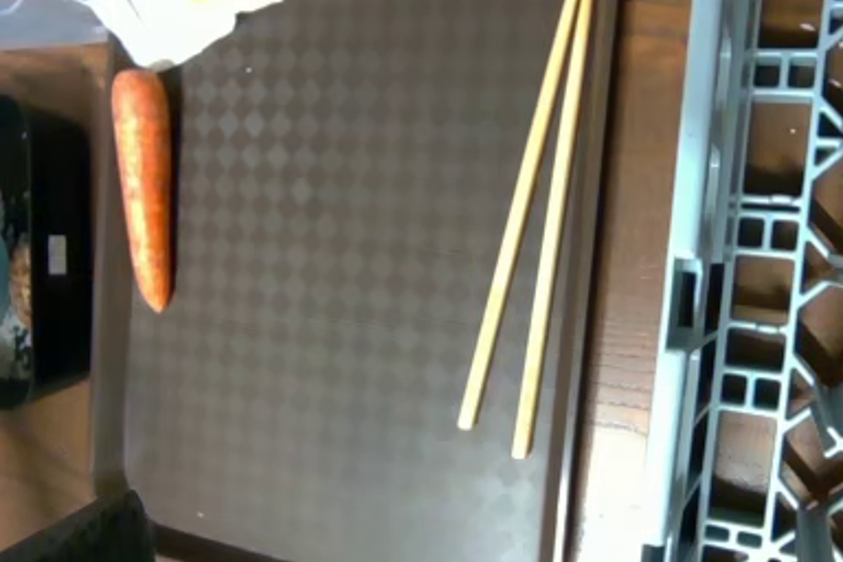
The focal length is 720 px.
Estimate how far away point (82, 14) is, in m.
0.402
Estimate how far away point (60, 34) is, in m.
0.424
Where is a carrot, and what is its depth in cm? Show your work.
Location: (137, 91)
Edge pixels: (136, 72), (160, 310)
Apparent span = sqrt((160 - 136)**2 + (310 - 72)**2) = 239 px
True span ~ 13.4 cm
Depth = focal length * true span / apparent span = 720 * 13.4 / 239 = 40.4 cm
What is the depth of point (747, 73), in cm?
29.2
